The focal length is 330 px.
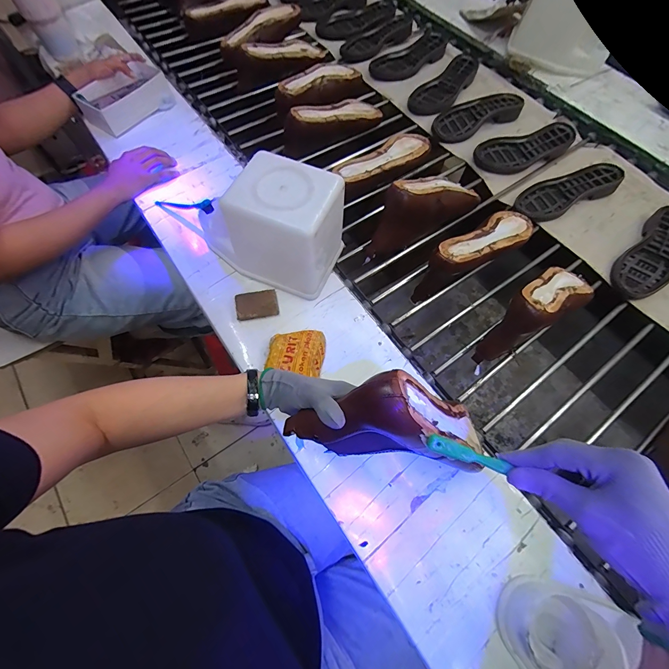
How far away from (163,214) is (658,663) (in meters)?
0.82

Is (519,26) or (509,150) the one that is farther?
(519,26)

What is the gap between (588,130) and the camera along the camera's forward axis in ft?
2.85

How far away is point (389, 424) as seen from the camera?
31.6cm

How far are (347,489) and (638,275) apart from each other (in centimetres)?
71.4

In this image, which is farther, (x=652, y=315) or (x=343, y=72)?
(x=343, y=72)

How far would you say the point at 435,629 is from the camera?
0.40m

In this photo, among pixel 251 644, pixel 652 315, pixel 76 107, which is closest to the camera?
pixel 251 644

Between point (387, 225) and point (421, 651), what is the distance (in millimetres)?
643

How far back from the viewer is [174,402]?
0.36 m

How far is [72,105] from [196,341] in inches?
25.58

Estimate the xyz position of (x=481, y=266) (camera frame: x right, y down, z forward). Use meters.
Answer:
(0.302, -0.139, 0.678)

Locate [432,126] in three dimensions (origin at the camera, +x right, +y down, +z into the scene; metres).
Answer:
(0.249, -0.526, 0.836)

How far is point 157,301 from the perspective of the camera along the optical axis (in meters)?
0.69

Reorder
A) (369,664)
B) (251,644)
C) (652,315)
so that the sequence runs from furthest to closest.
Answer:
1. (652,315)
2. (369,664)
3. (251,644)

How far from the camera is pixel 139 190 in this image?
0.68 meters

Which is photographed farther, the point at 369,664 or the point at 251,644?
the point at 369,664

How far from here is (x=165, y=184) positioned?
0.69 meters

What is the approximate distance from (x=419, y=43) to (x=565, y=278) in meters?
0.86

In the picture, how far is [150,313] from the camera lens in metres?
0.70

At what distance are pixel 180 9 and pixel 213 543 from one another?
4.904 feet

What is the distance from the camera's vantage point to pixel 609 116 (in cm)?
85.3

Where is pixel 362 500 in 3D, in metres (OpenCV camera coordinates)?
(0.038, 0.229, 0.455)
